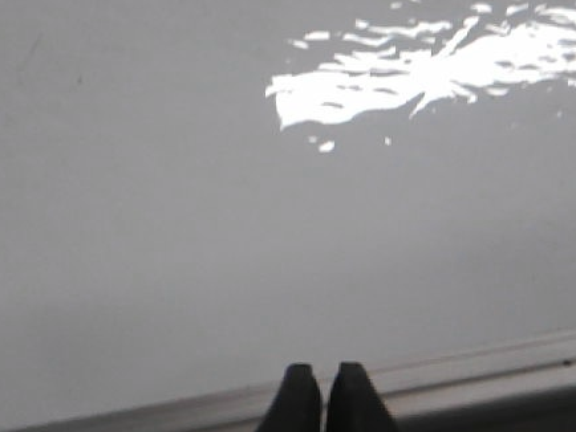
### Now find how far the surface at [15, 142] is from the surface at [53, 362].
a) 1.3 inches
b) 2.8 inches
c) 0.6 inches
b

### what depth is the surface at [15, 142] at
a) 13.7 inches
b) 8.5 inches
b

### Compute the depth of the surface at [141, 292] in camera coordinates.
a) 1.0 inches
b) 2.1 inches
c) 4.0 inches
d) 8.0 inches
d

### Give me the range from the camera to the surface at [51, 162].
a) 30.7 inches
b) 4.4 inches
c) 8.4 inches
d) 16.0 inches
c

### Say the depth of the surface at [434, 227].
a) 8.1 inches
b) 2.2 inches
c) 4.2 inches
a

